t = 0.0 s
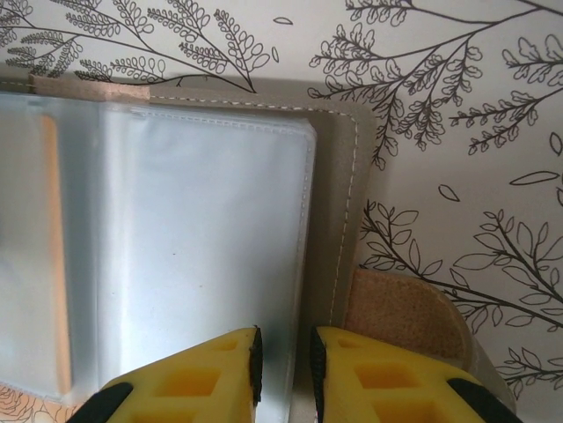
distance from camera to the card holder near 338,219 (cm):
8.4
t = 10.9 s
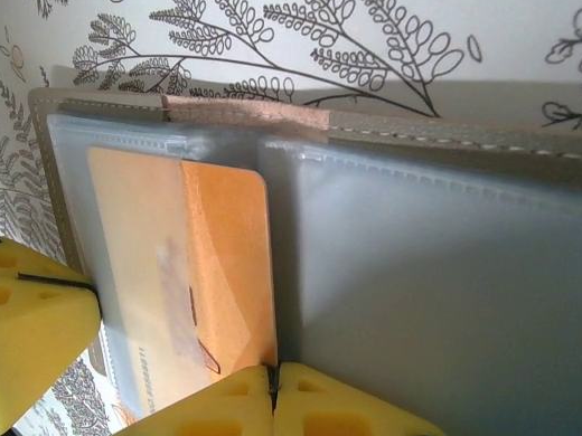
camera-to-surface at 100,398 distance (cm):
18.0
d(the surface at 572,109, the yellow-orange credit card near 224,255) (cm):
6.1
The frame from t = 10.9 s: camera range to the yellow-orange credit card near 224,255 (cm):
8.6
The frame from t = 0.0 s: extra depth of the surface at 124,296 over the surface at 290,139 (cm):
2.1
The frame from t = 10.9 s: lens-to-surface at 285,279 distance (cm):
8.6
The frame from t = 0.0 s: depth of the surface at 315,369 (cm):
8.7
